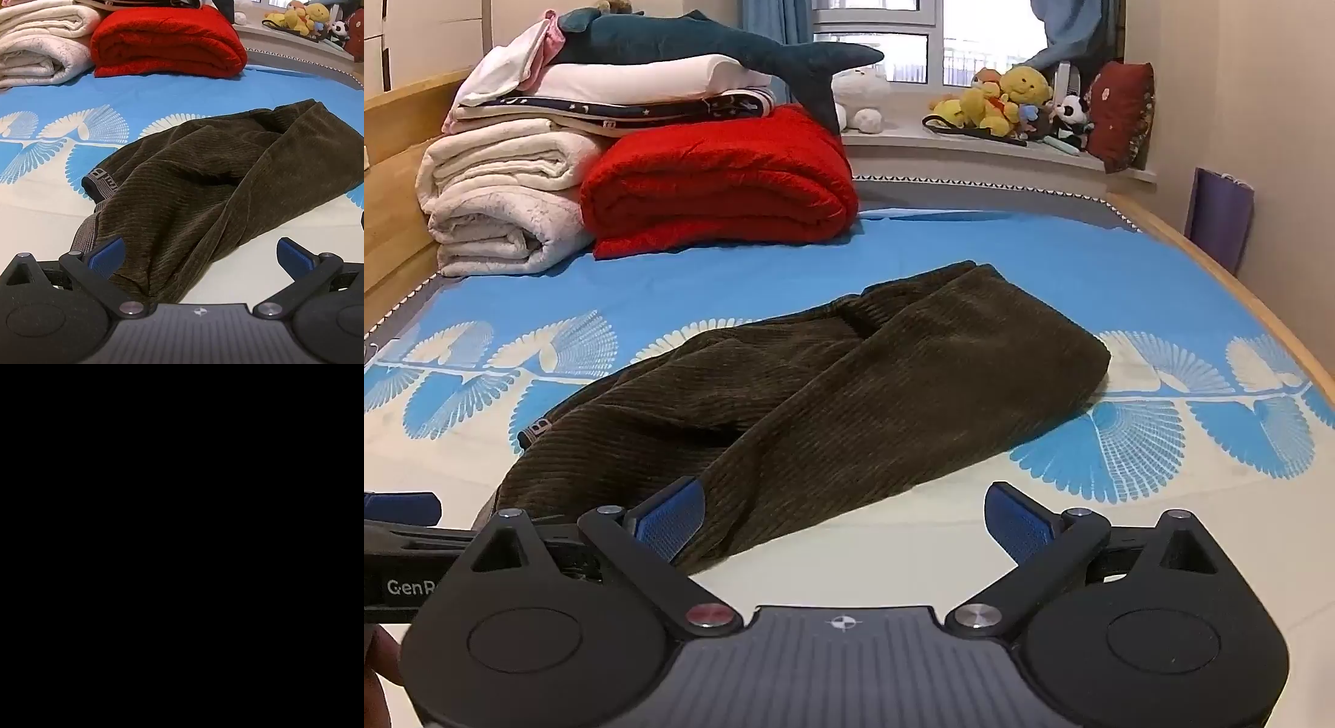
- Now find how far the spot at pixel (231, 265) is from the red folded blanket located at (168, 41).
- Approx. 0.673 m
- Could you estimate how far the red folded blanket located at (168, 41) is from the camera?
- Approx. 0.653 m
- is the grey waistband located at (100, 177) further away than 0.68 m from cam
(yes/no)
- No
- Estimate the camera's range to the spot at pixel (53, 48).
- Approx. 0.633 m
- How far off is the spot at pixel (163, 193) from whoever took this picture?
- Approx. 0.313 m
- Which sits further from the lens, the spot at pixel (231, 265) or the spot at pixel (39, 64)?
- The spot at pixel (39, 64)
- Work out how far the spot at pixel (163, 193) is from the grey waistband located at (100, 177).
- Approx. 0.125 m
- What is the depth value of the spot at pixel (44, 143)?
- Approx. 0.492 m
